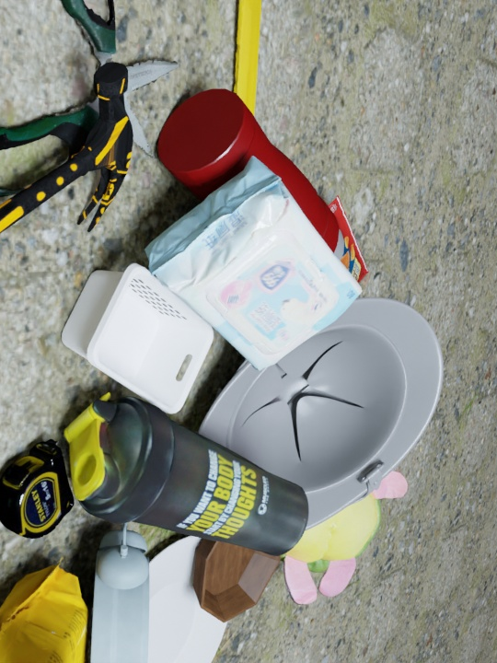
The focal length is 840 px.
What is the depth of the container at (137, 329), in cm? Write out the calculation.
Edge pixels: (80, 292), (200, 371)
Actual span across the line of sight ~ 11.2 cm
Span in the image = sqrt((200 - 80)**2 + (371 - 292)**2) = 144 px
Depth = focal length * actual span / span in the image = 840 * 11.2 / 144 = 65.3 cm
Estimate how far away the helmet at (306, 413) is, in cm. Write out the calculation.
Edge pixels: (409, 307), (267, 471)
Actual span across the line of sight ~ 21.1 cm
Span in the image = sqrt((409 - 267)**2 + (471 - 307)**2) = 217 px
Depth = focal length * actual span / span in the image = 840 * 21.1 / 217 = 81.7 cm
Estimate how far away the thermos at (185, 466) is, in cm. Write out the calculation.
Edge pixels: (66, 427), (289, 550)
Actual span across the line of sight ~ 20.5 cm
Span in the image = sqrt((289 - 66)**2 + (550 - 427)**2) = 255 px
Depth = focal length * actual span / span in the image = 840 * 20.5 / 255 = 67.5 cm
